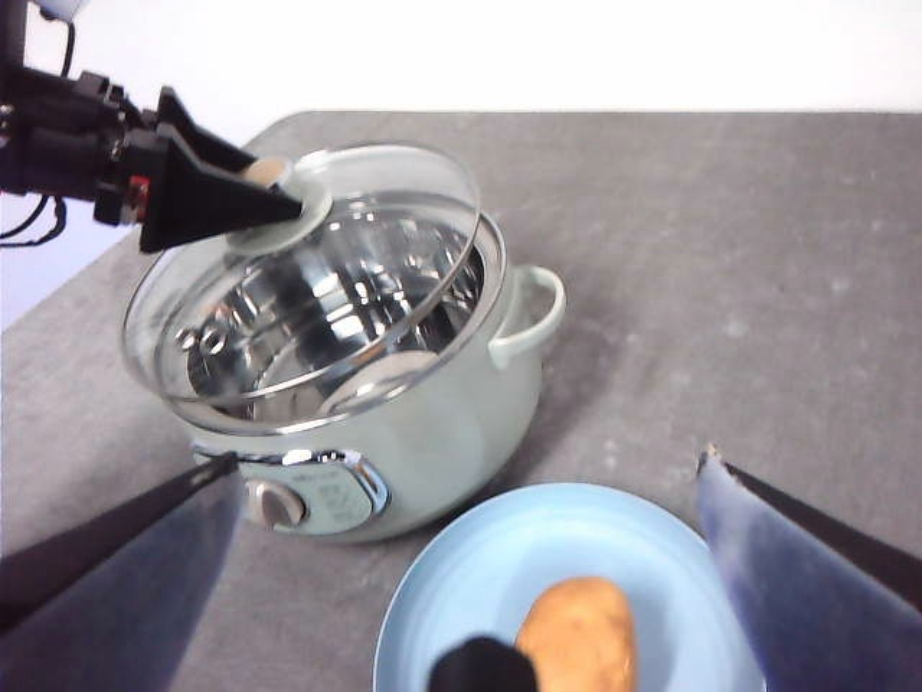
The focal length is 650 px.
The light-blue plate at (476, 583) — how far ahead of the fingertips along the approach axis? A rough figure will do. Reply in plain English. The gripper's remaining advance to be level with the light-blue plate at (476, 583) is 20 cm.
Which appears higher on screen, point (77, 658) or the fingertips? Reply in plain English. In the image, the fingertips appear higher than point (77, 658).
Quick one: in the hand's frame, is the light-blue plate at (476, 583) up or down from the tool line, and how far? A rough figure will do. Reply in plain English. The up/down move of the end effector in its own frame that lines it up with the light-blue plate at (476, 583) is 20 cm down.
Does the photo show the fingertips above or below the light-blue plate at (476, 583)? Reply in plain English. In the photo, the fingertips are above the light-blue plate at (476, 583).
